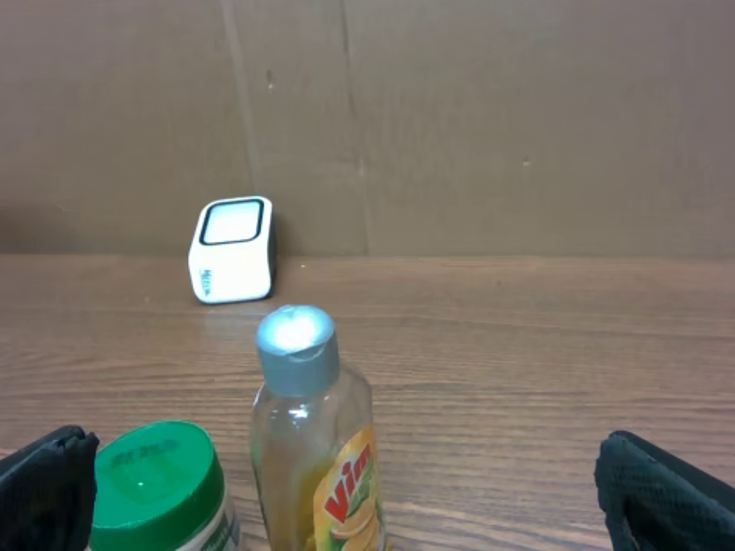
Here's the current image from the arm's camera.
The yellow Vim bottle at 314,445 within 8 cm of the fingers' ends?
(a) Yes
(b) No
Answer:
b
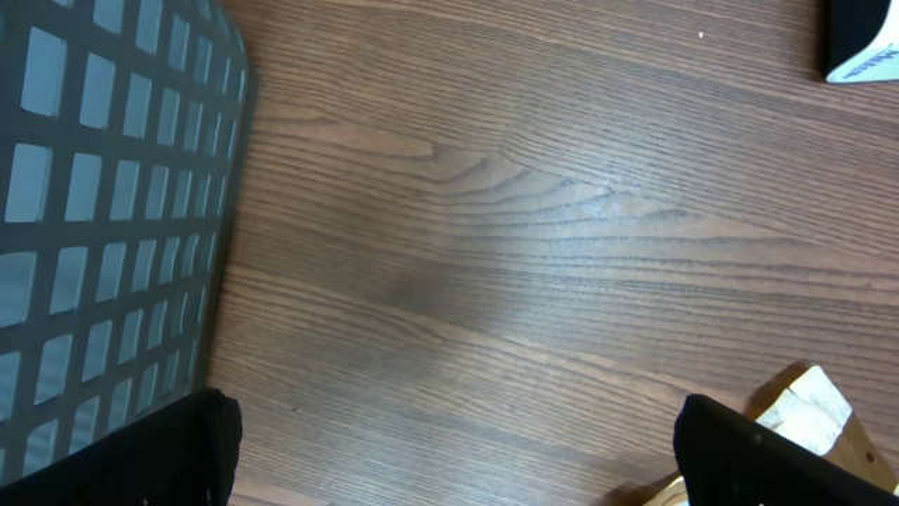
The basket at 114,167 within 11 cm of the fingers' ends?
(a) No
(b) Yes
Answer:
a
